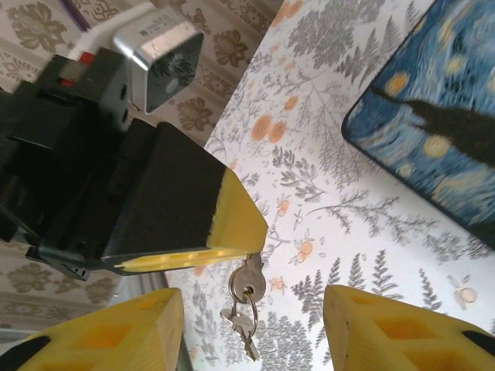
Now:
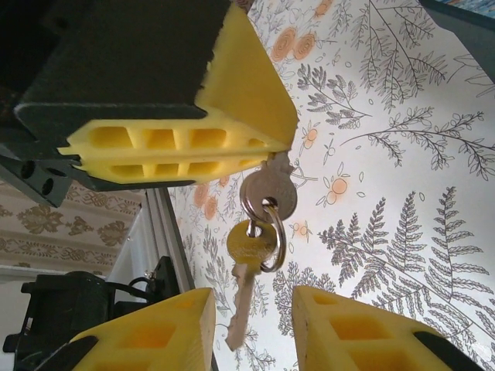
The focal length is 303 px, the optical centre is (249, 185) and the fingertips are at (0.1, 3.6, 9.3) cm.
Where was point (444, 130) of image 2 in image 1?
[376, 207]
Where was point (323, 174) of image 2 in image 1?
[294, 237]
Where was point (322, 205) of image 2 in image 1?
[294, 264]
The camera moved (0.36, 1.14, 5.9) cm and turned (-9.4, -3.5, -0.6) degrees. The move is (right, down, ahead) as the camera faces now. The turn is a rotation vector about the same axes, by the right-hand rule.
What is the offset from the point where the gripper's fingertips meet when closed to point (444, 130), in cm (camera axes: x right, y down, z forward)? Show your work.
Same point in image 1: (376, 207)
Lens distortion: small
With the camera's turn undone = (376, 207) rotated by (9.4, 3.5, 0.6) degrees = (399, 159)
Parallax in x = 399 - 444 = -45 px
Pixels from centre = 399 - 249 = 150 px
Depth = (focal length * move right - pixels from centre * move ahead) / parallax = (303 * 0.36 - 150 * 5.9) / (-45) = (109.08 - 885) / (-45) = -775.92 / (-45) = 17.2 cm
Right of the camera: about 11.2 cm
Down from the camera: about -3.2 cm
From the fingertips = (right, down, depth) - fingertips = (11.2, -3.2, 17.2) - (0.1, 3.6, 9.3) = (11.1, -6.8, 7.9) cm
Between the fingers? no
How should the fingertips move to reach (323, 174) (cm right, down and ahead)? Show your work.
Same point in image 1: (294, 237)
Lens distortion: small
With the camera's turn undone = (294, 237) rotated by (9.4, 3.5, 0.6) degrees = (312, 188)
Parallax in y = 188 - 174 = 14 px
Pixels from centre = 188 - 185 = 3 px
Depth = (focal length * move down - pixels from centre * move ahead) / parallax = (303 * 1.14 - 3 * 5.9) / 14 = (345.42 - 17.7) / 14 = 327.72 / 14 = 23.4 cm
Right of the camera = (x - centre x) * depth / focal length = (323 - 249) * 23.4 / 303 = 5.7 cm
Down from the camera = (y - centre y) * depth / focal length = (174 - 185) * 23.4 / 303 = -0.8 cm
From the fingertips = (right, down, depth) - fingertips = (5.7, -0.8, 23.4) - (0.1, 3.6, 9.3) = (5.6, -4.4, 14.1) cm
Between the fingers? no
